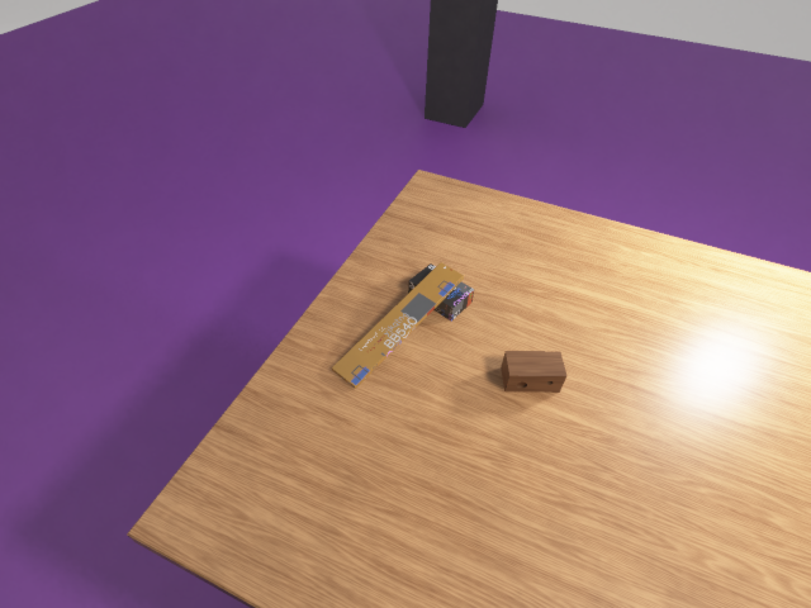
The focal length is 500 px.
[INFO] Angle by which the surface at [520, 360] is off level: 0 degrees
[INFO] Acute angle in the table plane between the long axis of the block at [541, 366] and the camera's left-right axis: 0 degrees
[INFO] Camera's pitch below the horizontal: 47 degrees
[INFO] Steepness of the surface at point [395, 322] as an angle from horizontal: 9 degrees
